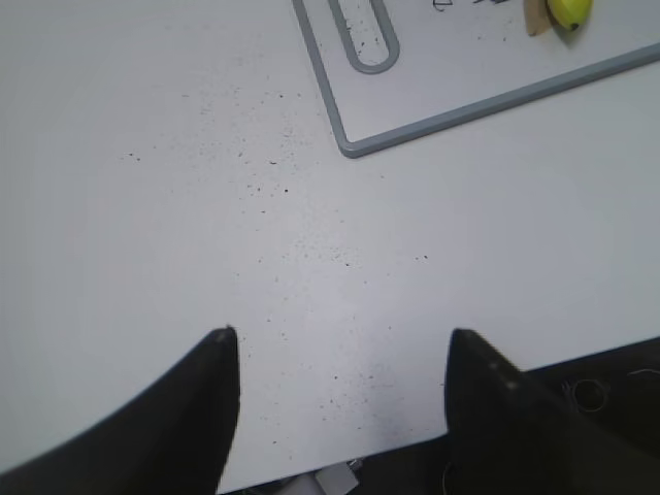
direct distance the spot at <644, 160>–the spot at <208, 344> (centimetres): 35
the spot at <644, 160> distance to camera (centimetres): 35
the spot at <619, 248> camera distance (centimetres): 33
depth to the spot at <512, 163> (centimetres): 36
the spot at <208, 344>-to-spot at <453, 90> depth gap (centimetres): 27
